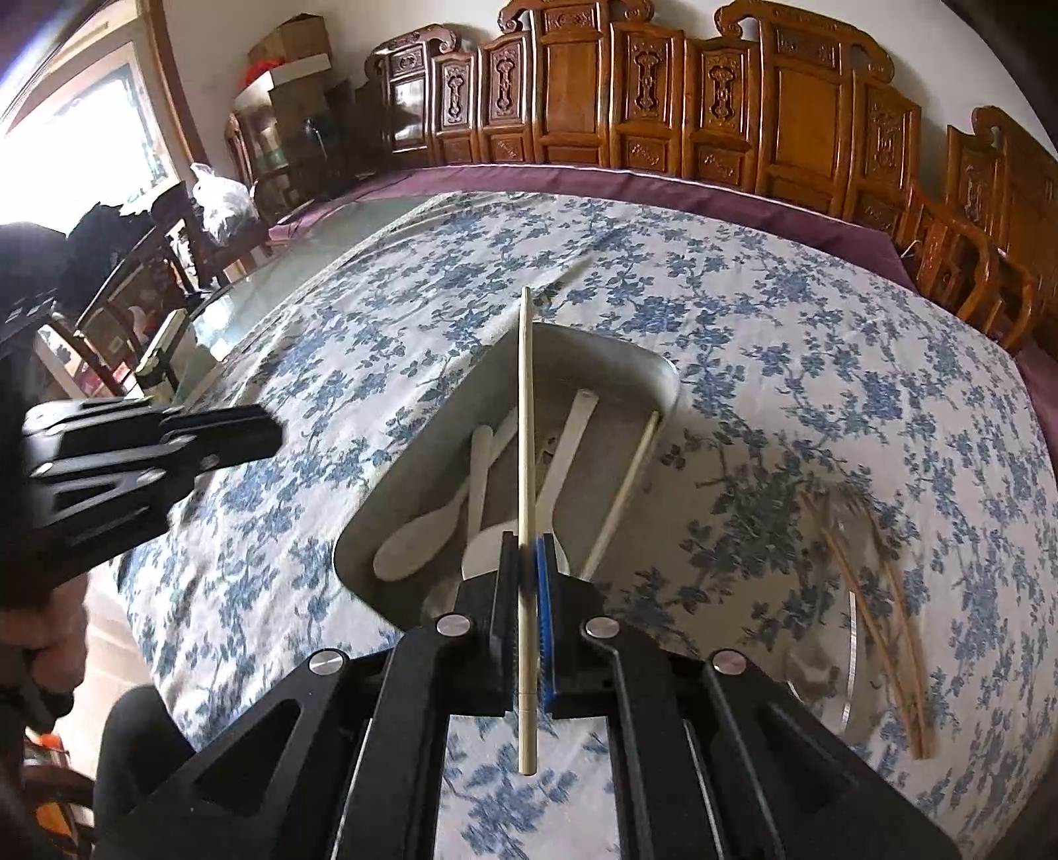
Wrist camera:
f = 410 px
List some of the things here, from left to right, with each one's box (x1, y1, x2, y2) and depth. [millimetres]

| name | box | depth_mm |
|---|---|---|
| gray metal tray | [333, 323, 680, 629] | 267 |
| white plastic spoon | [373, 409, 518, 581] | 229 |
| white plastic spoon | [462, 390, 598, 580] | 204 |

